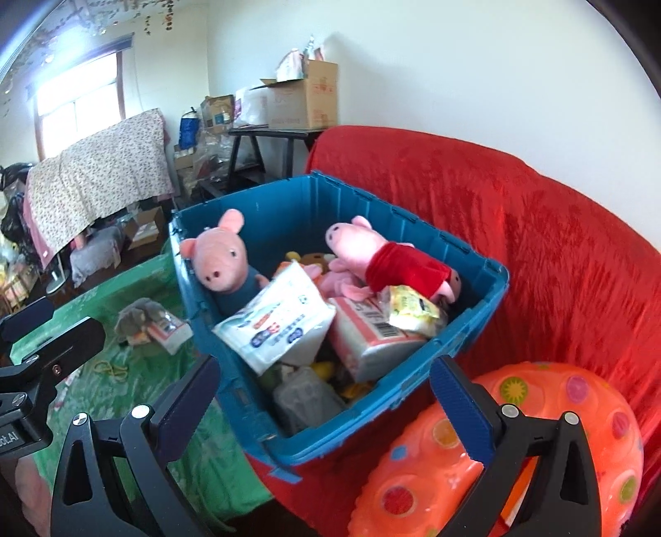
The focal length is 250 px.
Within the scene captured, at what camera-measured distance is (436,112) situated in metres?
0.637

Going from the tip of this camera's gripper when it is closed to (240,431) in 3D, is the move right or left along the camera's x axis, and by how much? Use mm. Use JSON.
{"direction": "left", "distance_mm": 73}

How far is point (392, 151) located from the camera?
1.941ft

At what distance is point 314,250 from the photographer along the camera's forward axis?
2.518ft

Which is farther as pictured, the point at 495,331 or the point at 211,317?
the point at 495,331

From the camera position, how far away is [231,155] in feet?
4.853

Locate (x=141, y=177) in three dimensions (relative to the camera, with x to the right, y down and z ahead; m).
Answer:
(-1.487, -0.837, 1.535)

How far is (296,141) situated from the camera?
1.097m

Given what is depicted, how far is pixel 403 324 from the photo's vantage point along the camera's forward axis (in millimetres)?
266

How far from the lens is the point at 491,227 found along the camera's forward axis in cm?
44.1

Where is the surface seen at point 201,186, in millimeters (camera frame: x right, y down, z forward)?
(-752, -572, 1336)

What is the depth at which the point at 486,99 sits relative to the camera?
0.487 metres

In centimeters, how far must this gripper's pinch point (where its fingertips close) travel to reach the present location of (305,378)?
18.8

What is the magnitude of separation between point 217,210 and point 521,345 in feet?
2.542

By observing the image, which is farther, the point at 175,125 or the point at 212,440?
the point at 175,125

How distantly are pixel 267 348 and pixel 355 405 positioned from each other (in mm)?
112

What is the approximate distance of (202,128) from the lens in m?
1.896

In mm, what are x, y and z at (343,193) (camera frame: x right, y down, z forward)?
(42, -206, 574)

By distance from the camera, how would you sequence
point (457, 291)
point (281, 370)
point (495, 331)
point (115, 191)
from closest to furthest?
1. point (281, 370)
2. point (457, 291)
3. point (495, 331)
4. point (115, 191)

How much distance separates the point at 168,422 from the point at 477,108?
2.893 feet

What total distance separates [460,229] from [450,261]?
0.498 feet

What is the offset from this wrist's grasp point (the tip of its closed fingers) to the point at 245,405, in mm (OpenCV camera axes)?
(-68, 66, 56)

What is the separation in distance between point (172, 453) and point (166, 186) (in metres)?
2.275

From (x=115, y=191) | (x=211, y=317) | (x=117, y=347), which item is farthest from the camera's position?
(x=115, y=191)

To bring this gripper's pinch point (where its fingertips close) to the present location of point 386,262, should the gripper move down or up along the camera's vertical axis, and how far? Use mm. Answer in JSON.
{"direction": "up", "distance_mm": 62}

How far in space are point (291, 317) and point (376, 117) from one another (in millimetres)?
903
